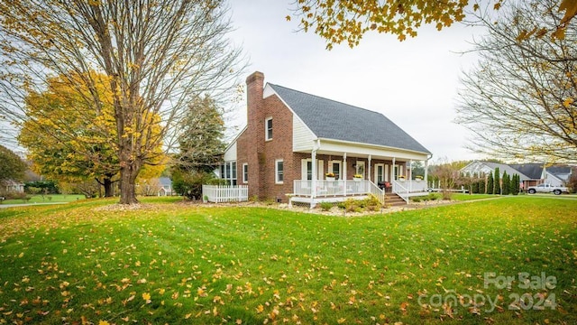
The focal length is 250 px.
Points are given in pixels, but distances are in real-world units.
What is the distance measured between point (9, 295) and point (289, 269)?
450 centimetres

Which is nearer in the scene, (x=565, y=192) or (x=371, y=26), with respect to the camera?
(x=371, y=26)

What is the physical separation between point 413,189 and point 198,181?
16921mm

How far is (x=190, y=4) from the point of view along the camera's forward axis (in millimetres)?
11469

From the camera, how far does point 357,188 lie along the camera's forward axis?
16141mm

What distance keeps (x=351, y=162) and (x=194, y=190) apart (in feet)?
40.4

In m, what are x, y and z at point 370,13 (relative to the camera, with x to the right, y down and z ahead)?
(1.63, -2.99, 5.04)

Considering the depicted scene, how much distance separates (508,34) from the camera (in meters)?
6.00

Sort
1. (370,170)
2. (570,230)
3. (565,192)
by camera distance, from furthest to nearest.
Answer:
(565,192) > (370,170) > (570,230)

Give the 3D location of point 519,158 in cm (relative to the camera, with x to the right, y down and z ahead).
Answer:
(765, -13, 833)

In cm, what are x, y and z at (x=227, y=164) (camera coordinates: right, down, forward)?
(-511, 19, 2116)

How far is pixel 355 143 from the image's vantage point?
15562 mm

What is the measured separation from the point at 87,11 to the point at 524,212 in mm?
21837

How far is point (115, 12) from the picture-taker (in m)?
10.6

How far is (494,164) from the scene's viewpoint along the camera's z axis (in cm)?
4984

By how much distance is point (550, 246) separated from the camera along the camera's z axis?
656 cm

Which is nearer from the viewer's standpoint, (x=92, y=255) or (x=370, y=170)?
(x=92, y=255)

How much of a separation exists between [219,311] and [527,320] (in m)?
4.25

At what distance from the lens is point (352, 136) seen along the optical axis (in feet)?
53.1

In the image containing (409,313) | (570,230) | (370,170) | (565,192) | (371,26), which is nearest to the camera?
(409,313)

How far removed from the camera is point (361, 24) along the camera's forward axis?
17.0 feet

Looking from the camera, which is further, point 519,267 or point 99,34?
point 99,34

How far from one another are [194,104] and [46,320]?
11.5 meters
